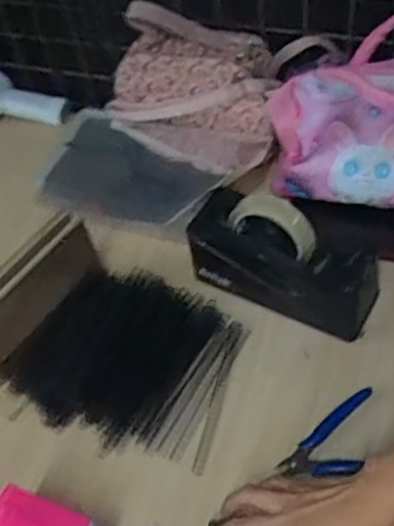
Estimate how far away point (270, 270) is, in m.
0.630
